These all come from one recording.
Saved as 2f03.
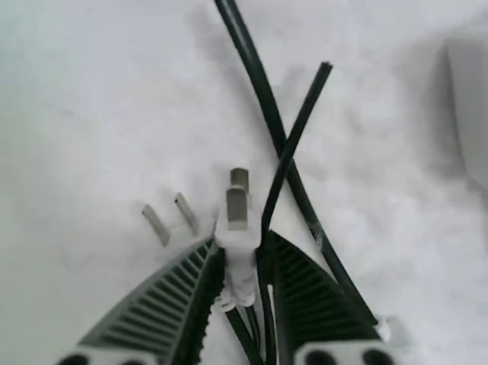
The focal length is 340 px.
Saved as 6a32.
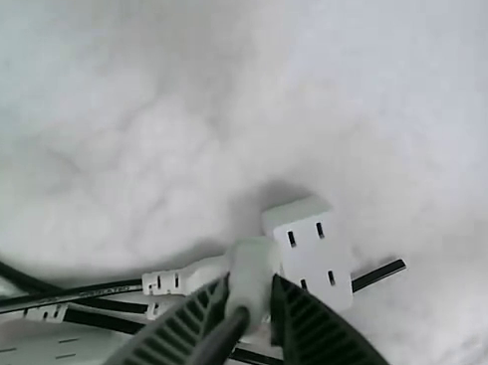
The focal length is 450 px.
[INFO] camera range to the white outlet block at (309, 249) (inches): 7.5
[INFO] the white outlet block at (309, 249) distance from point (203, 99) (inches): 3.0
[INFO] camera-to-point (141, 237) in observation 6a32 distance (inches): 7.5
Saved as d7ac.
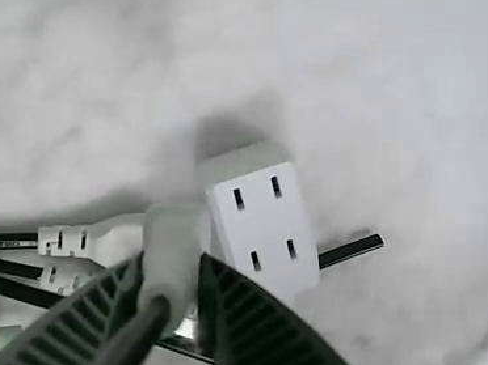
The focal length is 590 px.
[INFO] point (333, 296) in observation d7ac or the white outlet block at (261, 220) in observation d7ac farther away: point (333, 296) in observation d7ac
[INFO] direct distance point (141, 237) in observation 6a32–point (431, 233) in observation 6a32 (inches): 5.4
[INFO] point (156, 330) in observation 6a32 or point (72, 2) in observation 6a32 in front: point (156, 330) in observation 6a32
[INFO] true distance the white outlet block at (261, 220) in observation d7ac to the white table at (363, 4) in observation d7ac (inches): 3.1
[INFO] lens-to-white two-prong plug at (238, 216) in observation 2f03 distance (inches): 4.3
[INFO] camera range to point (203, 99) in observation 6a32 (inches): 7.3
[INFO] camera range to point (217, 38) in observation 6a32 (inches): 7.1
